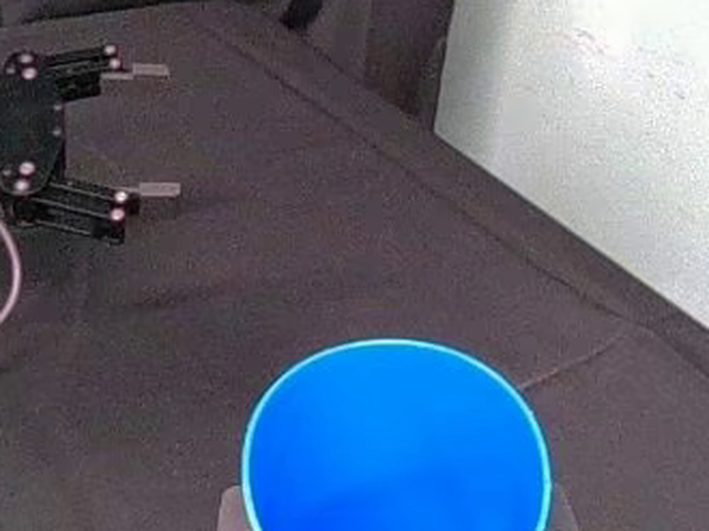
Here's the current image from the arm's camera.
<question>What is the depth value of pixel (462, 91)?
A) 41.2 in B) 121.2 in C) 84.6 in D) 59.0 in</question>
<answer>A</answer>
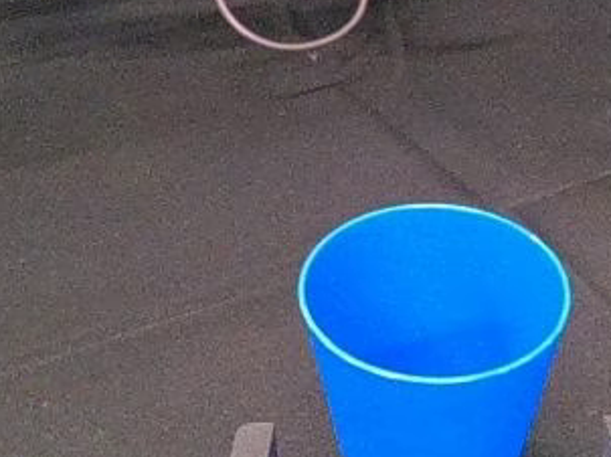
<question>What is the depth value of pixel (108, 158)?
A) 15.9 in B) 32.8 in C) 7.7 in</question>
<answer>A</answer>
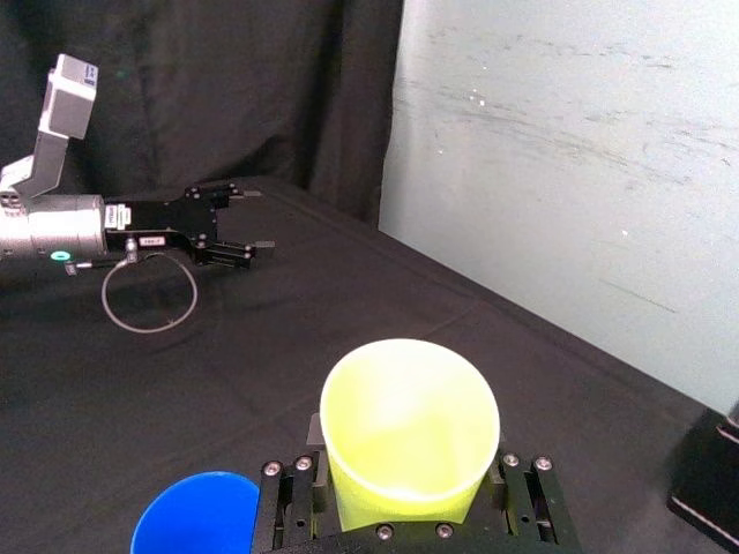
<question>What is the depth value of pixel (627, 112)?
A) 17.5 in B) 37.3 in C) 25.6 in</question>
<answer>C</answer>
